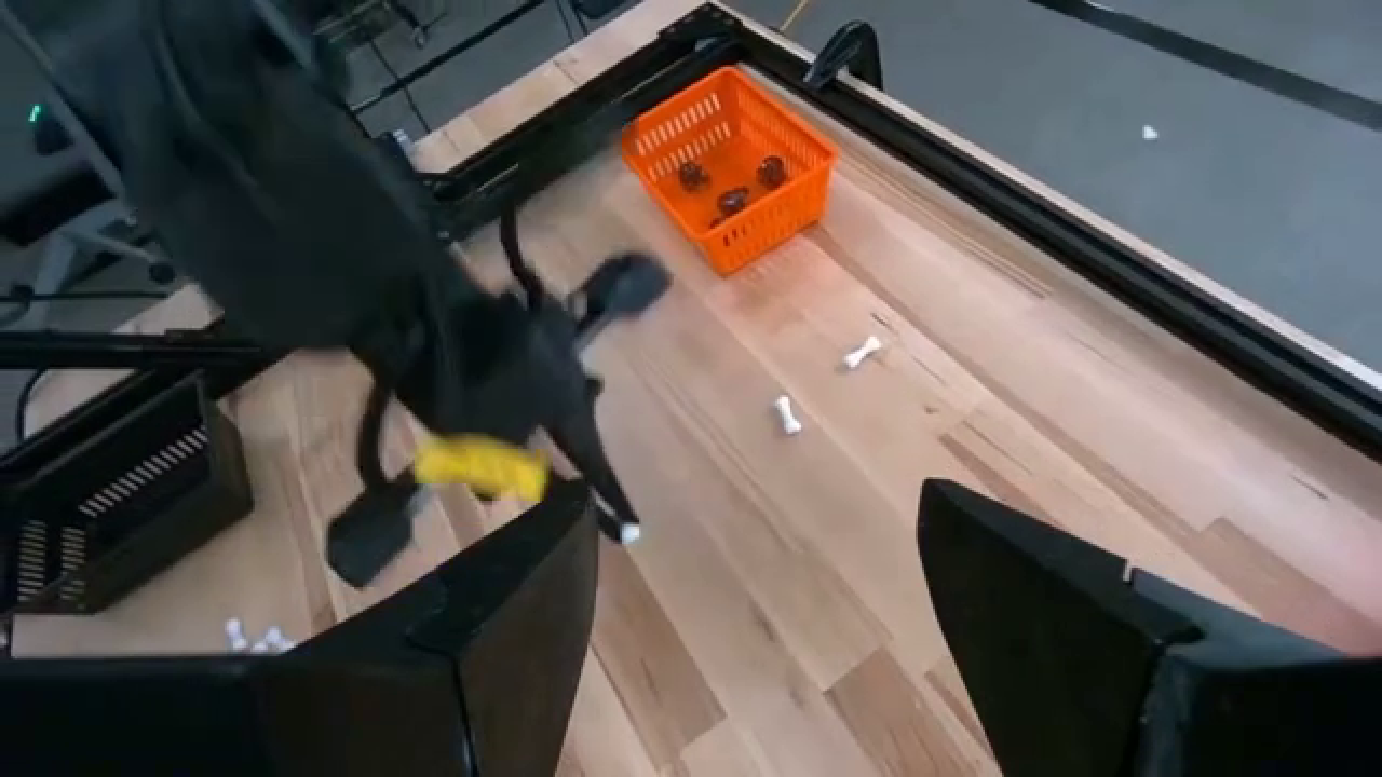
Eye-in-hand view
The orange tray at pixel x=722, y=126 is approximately 11.8 centimeters in width.
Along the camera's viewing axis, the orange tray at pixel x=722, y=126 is 56.7 centimeters out.
